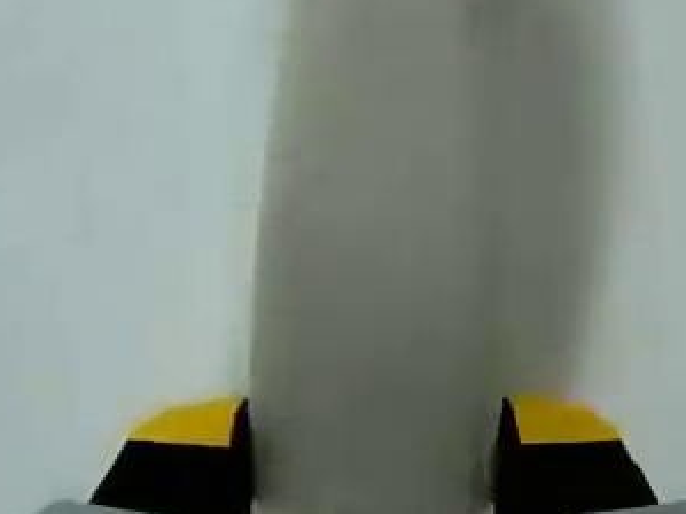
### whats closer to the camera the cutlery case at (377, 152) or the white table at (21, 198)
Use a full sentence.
Between the cutlery case at (377, 152) and the white table at (21, 198), the one that comes first in depth is the cutlery case.

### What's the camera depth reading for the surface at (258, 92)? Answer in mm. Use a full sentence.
From the lens, the surface at (258, 92) is about 135 mm away.

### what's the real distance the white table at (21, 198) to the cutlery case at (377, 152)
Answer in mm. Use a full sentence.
The distance from the white table at (21, 198) to the cutlery case at (377, 152) is 129 mm.

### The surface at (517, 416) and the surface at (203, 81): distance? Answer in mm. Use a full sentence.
The 3D distance between the surface at (517, 416) and the surface at (203, 81) comes to 125 mm.

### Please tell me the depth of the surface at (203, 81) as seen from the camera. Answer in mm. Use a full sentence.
The camera sees the surface at (203, 81) at a depth of 138 mm.

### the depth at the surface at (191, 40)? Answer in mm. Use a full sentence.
The surface at (191, 40) appears at a camera distance of 139 mm.

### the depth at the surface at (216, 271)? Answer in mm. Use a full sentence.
Relative to the camera, the surface at (216, 271) sits at a depth of 133 mm.

